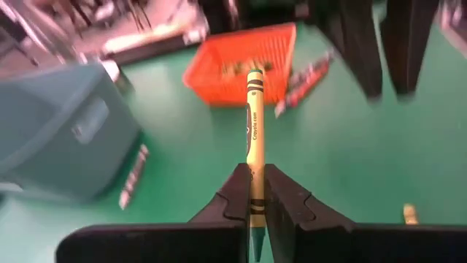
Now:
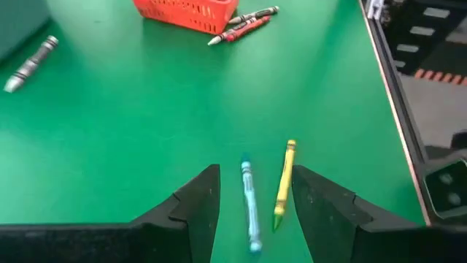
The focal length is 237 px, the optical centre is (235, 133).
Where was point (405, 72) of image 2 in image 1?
out of view
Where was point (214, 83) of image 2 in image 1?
[294, 154]
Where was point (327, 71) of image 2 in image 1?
[419, 103]
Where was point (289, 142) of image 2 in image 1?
[406, 208]
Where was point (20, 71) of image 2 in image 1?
[126, 184]
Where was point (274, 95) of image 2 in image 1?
[364, 150]
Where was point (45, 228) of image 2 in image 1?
on the gripper
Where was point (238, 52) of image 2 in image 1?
[308, 111]
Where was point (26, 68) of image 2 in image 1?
[130, 182]
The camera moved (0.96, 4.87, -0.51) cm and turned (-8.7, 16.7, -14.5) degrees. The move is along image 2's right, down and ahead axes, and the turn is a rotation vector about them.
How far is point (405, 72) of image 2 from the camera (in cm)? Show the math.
Same point in image 1: out of view, so can't triangulate
Depth by eye ≈ 57.8 cm
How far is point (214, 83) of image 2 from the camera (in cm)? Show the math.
Same point in image 1: (294, 154)
Lens distortion: small
Without the rotation = (294, 154) rotated by (8.7, -16.7, 14.5) degrees = (222, 123)
Disparity in y = 123 - 83 = 40 px
Pixels from centre = 123 - 133 = -10 px
Depth = (focal length × move down - pixels from centre × move ahead) / disparity = (237 × 4.87 - (-10) × (-0.51)) / 40 = (1154.19 - 5.1) / 40 = 1149.09 / 40 = 28.7 cm
